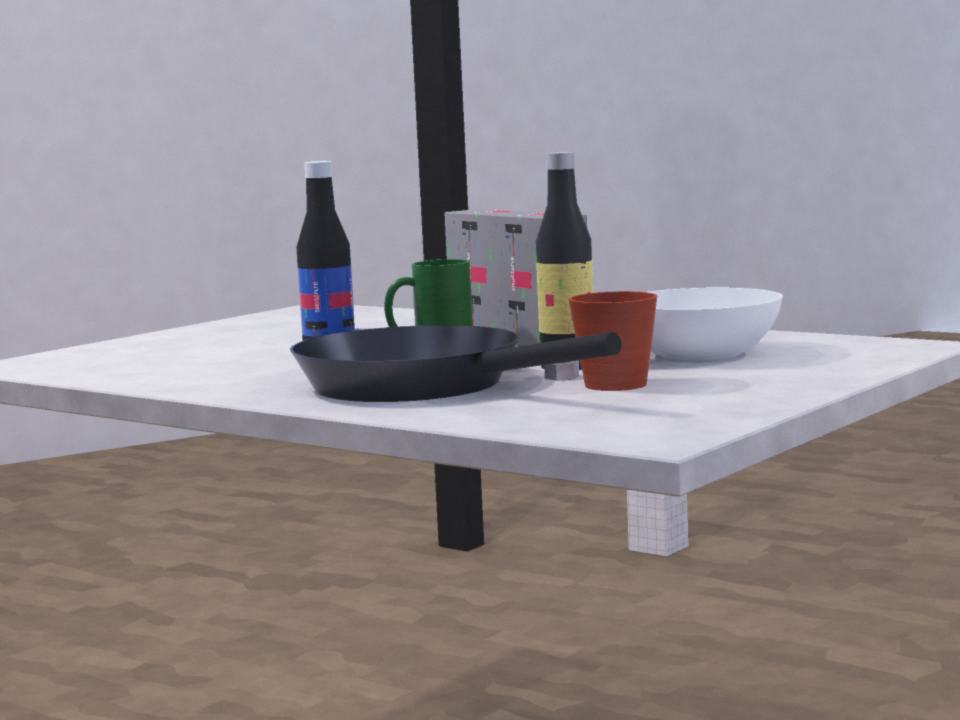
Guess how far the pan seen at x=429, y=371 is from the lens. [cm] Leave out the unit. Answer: 157
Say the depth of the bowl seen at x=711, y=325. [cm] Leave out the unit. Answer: 168
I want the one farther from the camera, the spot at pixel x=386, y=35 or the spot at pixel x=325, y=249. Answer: spot at pixel x=386, y=35
